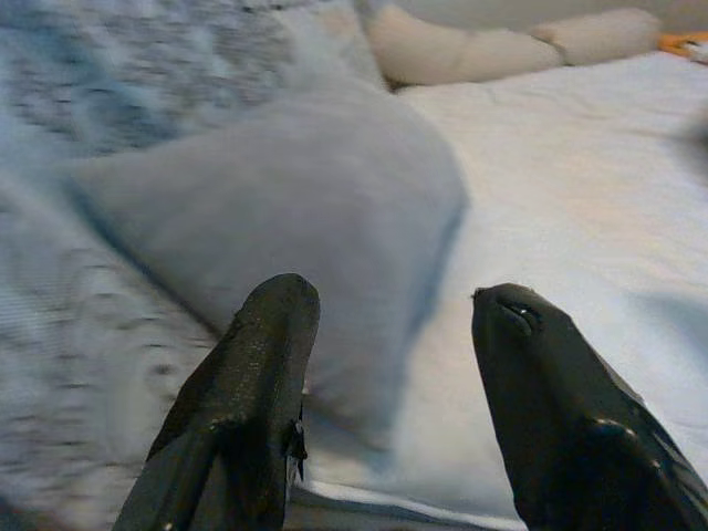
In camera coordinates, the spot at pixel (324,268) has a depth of 29.9 cm.
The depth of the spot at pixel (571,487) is 6.3 cm.
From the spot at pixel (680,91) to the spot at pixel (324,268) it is 84.1 cm.
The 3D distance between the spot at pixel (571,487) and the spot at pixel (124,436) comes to 23.9 cm.
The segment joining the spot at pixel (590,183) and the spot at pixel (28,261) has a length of 57.0 cm.
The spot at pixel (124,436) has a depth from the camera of 23.7 cm.
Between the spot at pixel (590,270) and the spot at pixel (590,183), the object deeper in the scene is the spot at pixel (590,183).
